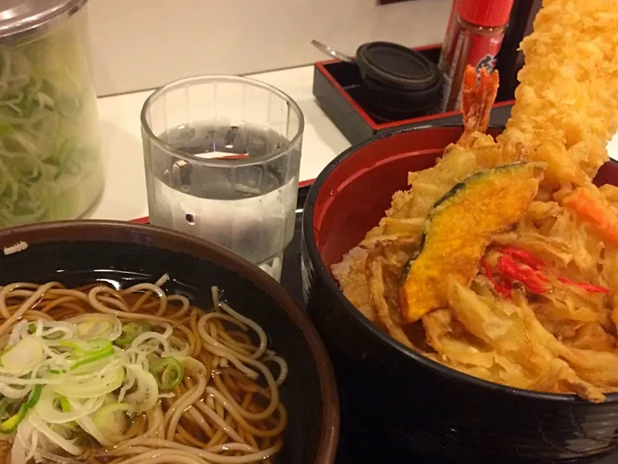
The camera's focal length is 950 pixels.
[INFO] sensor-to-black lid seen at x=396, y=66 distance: 552 mm
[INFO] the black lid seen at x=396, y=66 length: 49 mm
